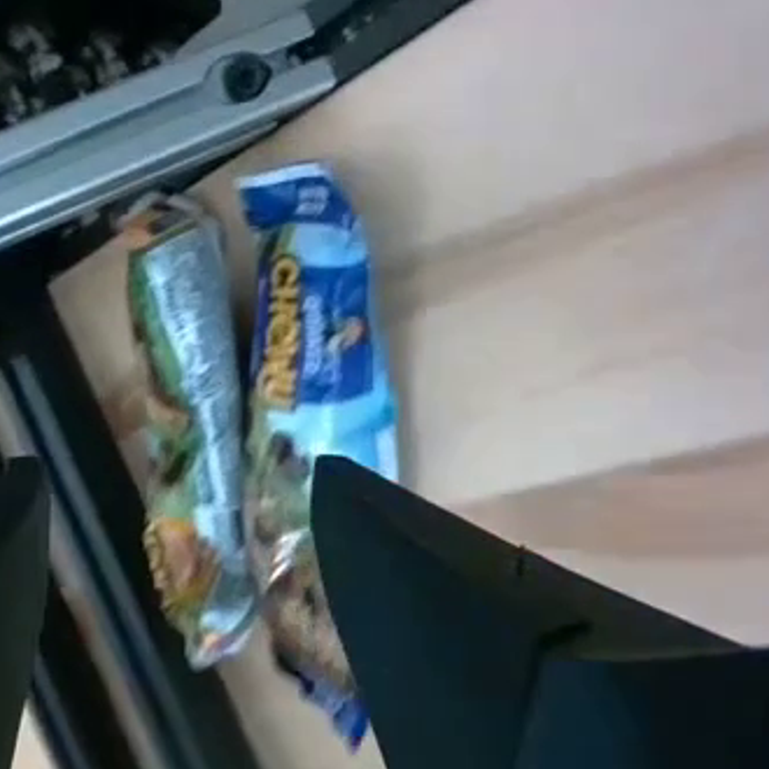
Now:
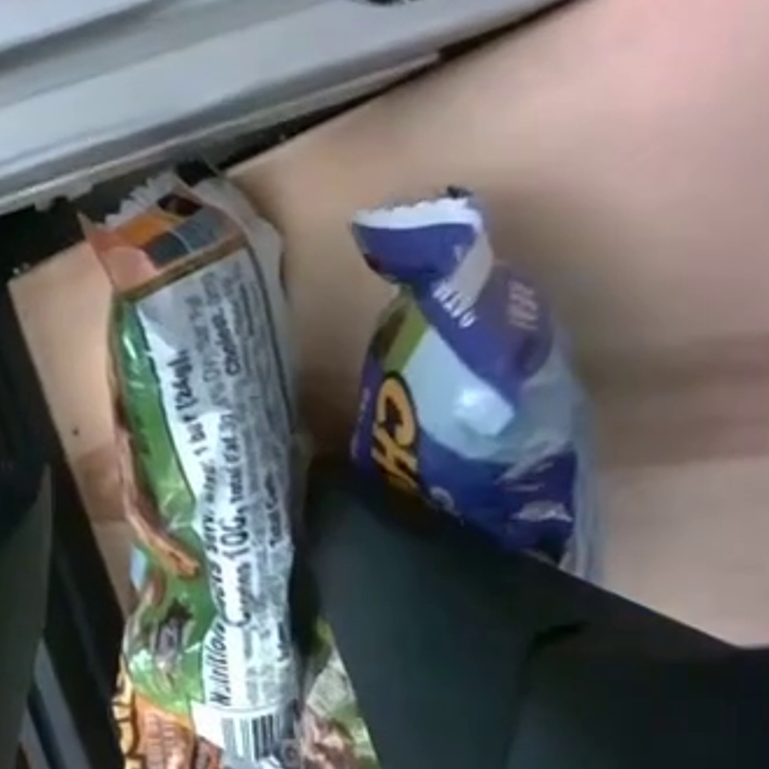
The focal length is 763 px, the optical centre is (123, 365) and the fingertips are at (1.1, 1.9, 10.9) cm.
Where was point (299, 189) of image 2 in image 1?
[222, 197]
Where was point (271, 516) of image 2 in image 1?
[225, 375]
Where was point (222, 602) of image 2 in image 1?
[204, 430]
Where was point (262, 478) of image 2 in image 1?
[218, 352]
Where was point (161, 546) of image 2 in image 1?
[167, 417]
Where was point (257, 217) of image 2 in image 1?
[205, 214]
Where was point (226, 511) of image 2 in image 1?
[200, 370]
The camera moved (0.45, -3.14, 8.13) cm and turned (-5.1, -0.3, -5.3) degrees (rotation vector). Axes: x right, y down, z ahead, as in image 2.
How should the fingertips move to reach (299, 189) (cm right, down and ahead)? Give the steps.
In image 1: (222, 197)
Lens distortion: small
With the camera's turn undone = (222, 197) rotated by (5.1, 0.3, 5.3) degrees = (247, 135)
Shift in y = 135 − 189 = -54 px
Pixels from centre = 135 − 365 = -230 px
Depth = (focal length × move down − pixels from centre × move ahead) / shift = (763 × (-3.14) − (-230) × 8.13) / (-54) = (-2395.82 − (-1869.9)) / (-54) = -525.92 / (-54) = 9.7 cm
Right of the camera = (x − centre x) × depth / focal length = (299 − 123) × 9.7 / 763 = 2.2 cm
Down from the camera = (y − centre y) × depth / focal length = (189 − 365) × 9.7 / 763 = -2.2 cm
From the fingertips = (right, down, depth) − fingertips = (2.2, -2.2, 9.7) − (1.1, 1.9, 10.9) = (1.1, -4.1, -1.2) cm
Between the fingers? no
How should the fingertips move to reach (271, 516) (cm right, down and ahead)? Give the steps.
In image 1: (225, 375)
Lens distortion: small
With the camera's turn undone = (225, 375) rotated by (5.1, 0.3, 5.3) degrees = (231, 317)
Shift in y = 317 − 516 = -199 px
Pixels from centre = 317 − 365 = -48 px
Depth = (focal length × move down − pixels from centre × move ahead) / shift = (763 × (-3.14) − (-48) × 8.13) / (-199) = (-2395.82 − (-390.24)) / (-199) = -2005.58 / (-199) = 10.1 cm
Right of the camera = (x − centre x) × depth / focal length = (271 − 123) × 10.1 / 763 = 2.0 cm
Down from the camera = (y − centre y) × depth / focal length = (516 − 365) × 10.1 / 763 = 2.0 cm
From the fingertips = (right, down, depth) − fingertips = (2.0, 2.0, 10.1) − (1.1, 1.9, 10.9) = (0.9, 0.1, -0.8) cm
Between the fingers? yes
